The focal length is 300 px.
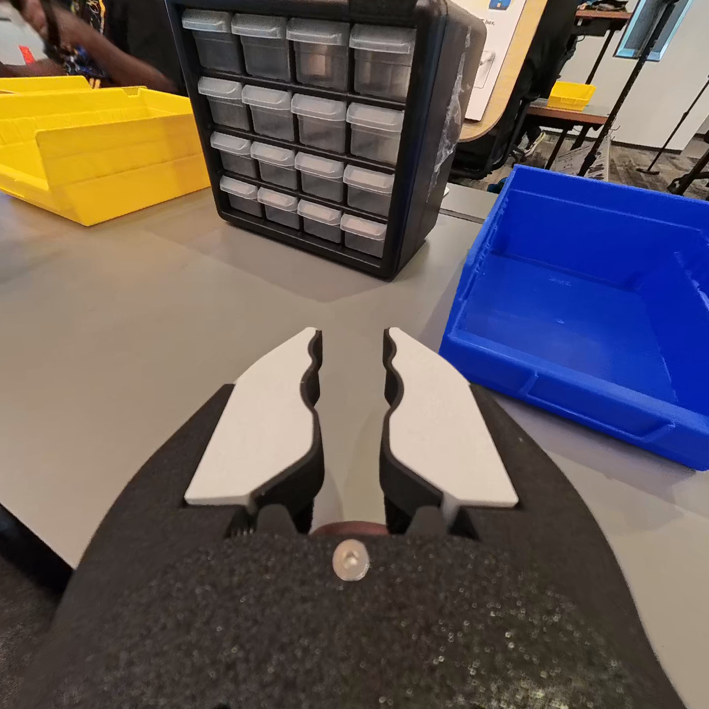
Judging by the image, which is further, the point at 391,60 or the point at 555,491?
the point at 391,60

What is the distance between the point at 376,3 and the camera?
0.672ft

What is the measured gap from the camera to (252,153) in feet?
1.07

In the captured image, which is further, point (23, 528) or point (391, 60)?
point (391, 60)

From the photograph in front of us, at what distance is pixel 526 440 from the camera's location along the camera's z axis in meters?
0.07

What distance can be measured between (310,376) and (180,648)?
0.07 m

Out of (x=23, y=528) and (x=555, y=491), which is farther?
(x=23, y=528)

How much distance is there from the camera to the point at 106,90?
19.27 inches

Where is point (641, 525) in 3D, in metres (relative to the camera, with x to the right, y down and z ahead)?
(0.174, 0.104, 0.181)

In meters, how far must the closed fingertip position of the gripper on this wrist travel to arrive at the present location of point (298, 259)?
0.26

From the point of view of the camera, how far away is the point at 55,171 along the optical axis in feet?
1.07

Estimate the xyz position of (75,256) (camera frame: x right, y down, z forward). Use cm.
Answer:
(-31.2, -11.0, 33.3)

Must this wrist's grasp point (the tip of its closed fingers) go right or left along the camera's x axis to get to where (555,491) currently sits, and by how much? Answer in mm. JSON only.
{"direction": "right", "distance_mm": 44}

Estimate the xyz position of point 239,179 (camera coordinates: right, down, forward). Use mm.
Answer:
(-142, -216, 368)

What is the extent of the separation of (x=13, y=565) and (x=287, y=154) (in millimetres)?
381

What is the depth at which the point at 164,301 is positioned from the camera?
292 mm

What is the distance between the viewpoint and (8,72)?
32.84 inches

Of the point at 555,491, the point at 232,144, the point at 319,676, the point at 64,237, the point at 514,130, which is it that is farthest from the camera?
the point at 514,130

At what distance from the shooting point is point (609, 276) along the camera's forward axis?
14.91 inches

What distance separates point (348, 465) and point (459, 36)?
0.34 metres

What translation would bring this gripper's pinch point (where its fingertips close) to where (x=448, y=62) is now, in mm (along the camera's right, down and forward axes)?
(75, -221, 92)

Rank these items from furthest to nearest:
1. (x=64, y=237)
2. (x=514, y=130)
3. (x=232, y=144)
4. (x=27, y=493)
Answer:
(x=514, y=130), (x=64, y=237), (x=232, y=144), (x=27, y=493)

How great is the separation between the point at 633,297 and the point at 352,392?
37.5cm

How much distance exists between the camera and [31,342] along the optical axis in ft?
0.80

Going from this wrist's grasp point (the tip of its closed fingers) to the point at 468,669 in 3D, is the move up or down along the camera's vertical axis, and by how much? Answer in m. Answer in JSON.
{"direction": "down", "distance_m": 0.051}

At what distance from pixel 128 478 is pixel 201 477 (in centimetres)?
15.6

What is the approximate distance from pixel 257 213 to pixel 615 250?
449 mm
